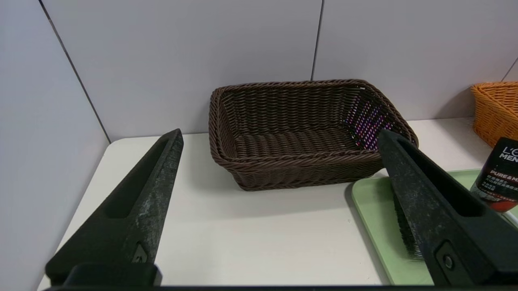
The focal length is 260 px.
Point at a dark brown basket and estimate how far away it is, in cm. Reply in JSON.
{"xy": [294, 129], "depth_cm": 52.5}
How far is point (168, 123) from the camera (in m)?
0.513
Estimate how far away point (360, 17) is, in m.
0.416
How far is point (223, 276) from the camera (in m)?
0.325
